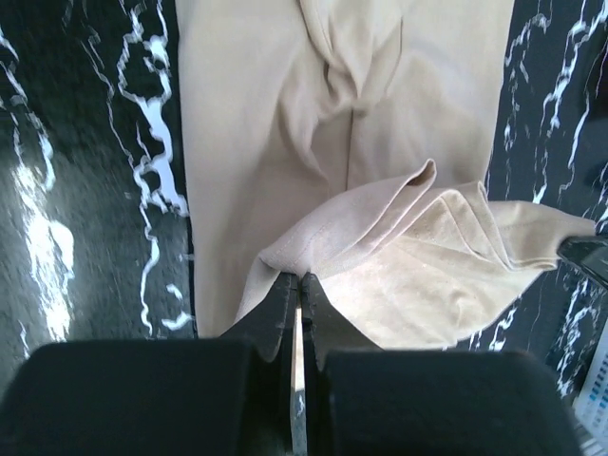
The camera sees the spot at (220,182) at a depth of 21 cm.
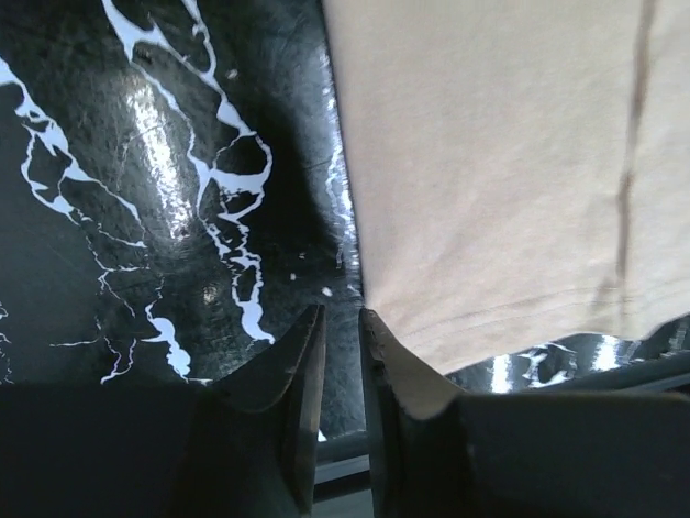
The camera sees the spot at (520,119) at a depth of 15 cm.
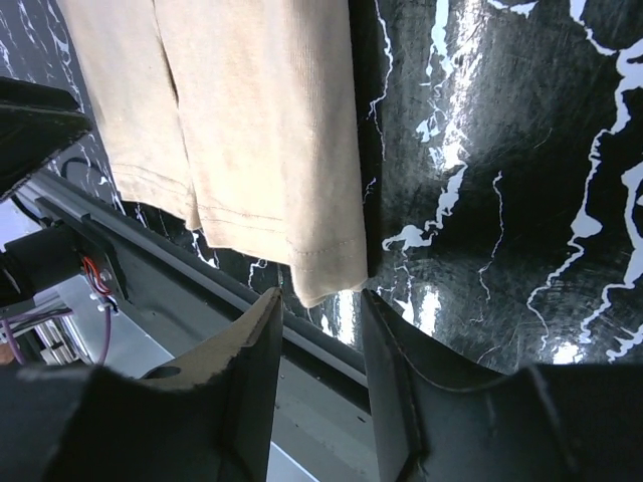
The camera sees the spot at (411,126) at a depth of 13 cm.
